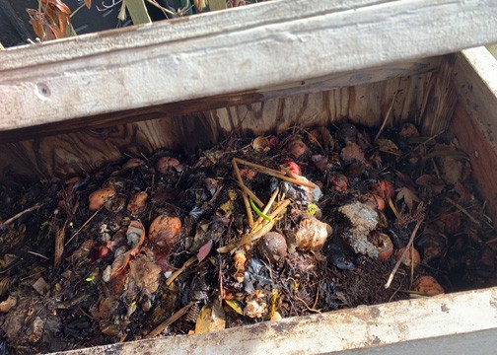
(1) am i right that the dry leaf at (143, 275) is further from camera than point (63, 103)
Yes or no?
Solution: Yes.
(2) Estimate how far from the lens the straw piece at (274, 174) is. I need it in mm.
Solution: Around 915mm.
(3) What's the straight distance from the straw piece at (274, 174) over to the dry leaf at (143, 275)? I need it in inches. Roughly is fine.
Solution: Around 12in.
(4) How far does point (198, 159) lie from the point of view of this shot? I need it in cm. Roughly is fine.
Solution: Around 98cm.
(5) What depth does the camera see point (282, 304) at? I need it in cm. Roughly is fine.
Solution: Around 79cm.
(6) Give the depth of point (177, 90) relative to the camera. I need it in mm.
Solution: Around 602mm.
